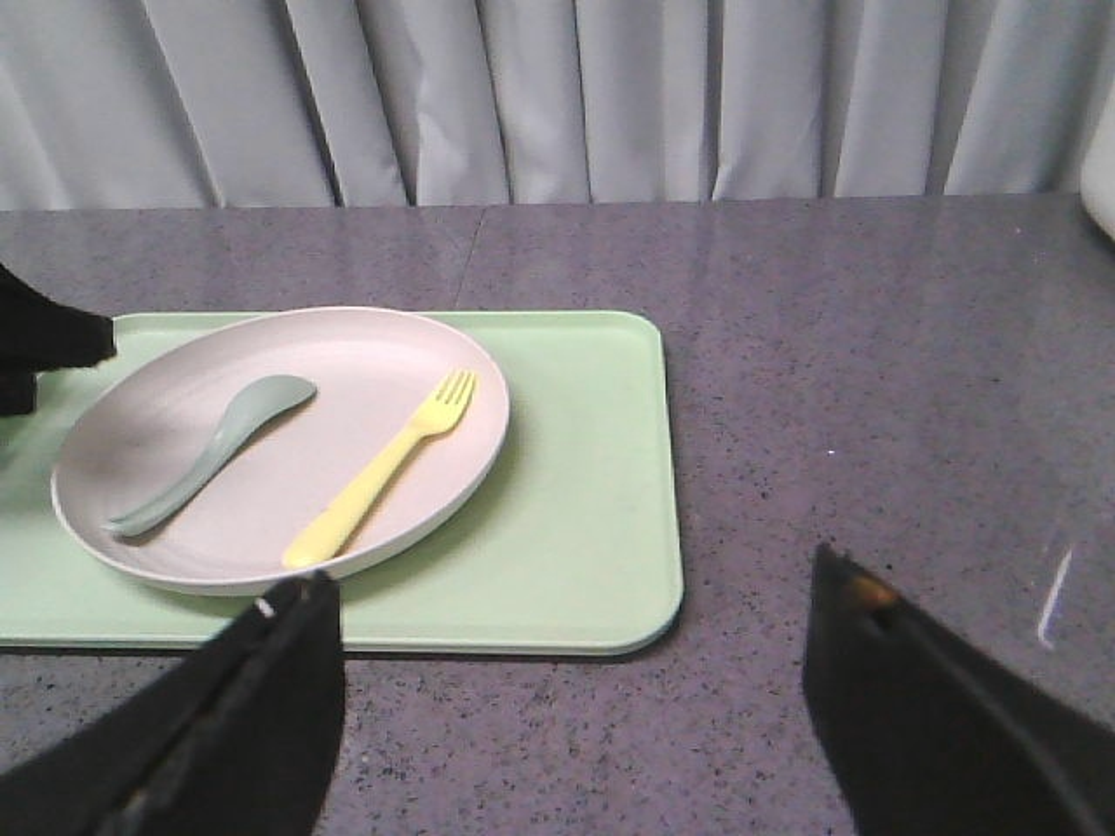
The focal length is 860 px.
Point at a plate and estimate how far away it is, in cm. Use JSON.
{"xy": [373, 361], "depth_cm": 51.7}
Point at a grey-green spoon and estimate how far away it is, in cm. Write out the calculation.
Pixel: (265, 399)
Edges: (112, 534), (295, 376)
Size in the image = sqrt((295 - 112)^2 + (534 - 376)^2) = 242 px
Real size: about 12.9 cm
Distance from the camera = focal length * real size / size in the image = 860 * 12.9 / 242 = 45.8 cm
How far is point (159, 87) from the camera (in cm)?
70.3
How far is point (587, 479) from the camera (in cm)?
43.5
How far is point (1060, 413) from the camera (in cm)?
46.7
